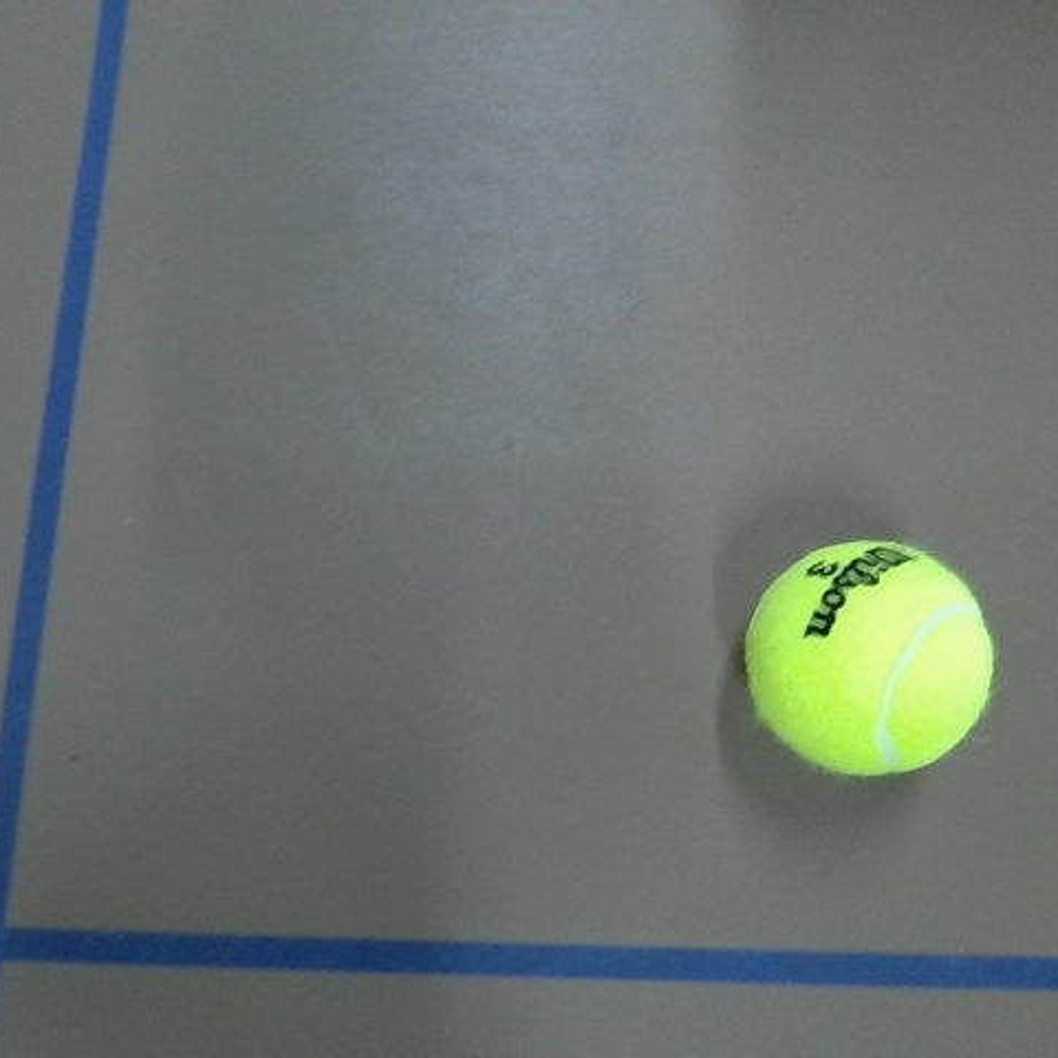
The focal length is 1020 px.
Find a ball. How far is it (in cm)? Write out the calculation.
Position in the image: (867, 638)
Edges: (869, 541), (869, 774)
Apparent size = 774 - 541 = 233 px
Real size ≈ 6.7 cm
Distance from the camera = focal length * real size / apparent size = 1020 * 6.7 / 233 = 29.3 cm
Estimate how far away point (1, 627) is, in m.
0.34
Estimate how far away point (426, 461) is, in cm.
34.9
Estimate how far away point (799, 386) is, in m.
0.36
